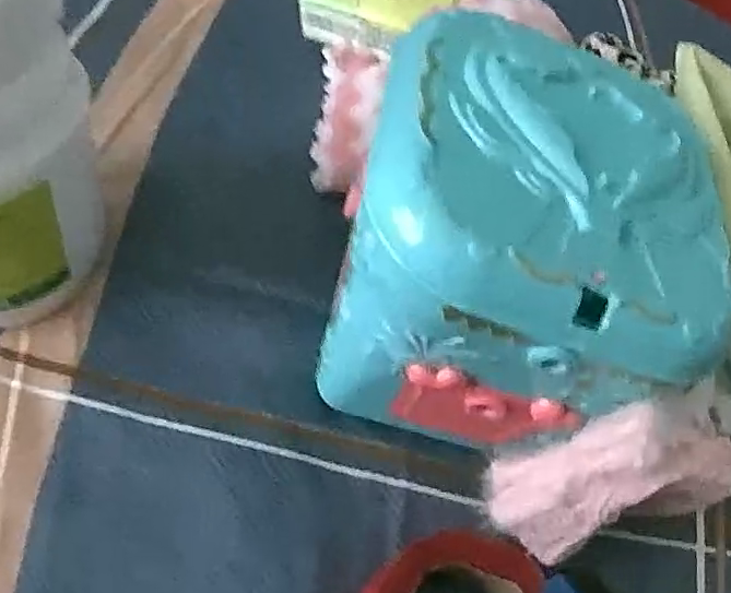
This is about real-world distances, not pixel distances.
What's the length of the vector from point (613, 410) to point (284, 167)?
13.0 centimetres
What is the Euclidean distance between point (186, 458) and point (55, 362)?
4.4 centimetres
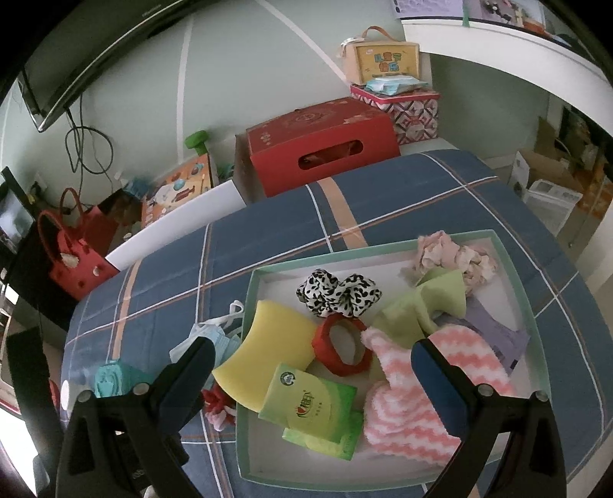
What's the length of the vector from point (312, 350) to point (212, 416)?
12.5 centimetres
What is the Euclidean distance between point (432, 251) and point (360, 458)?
21.2 centimetres
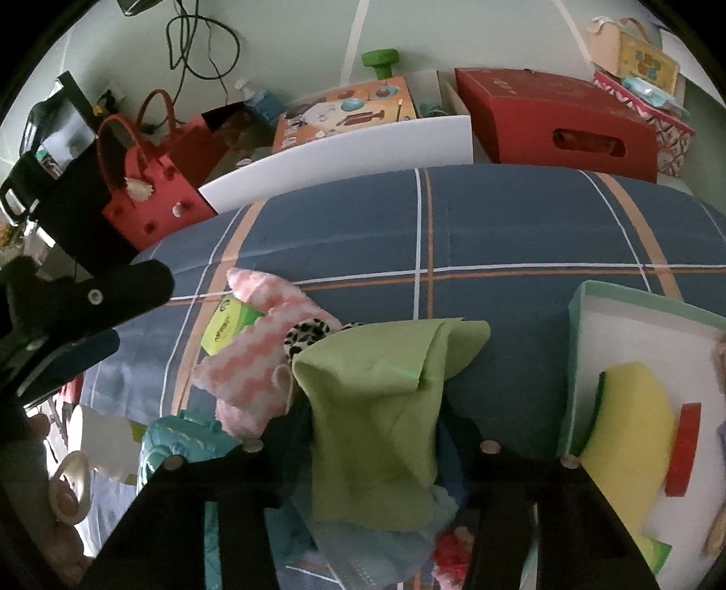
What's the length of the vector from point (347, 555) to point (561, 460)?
9.4 centimetres
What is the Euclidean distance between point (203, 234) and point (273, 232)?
14.4 centimetres
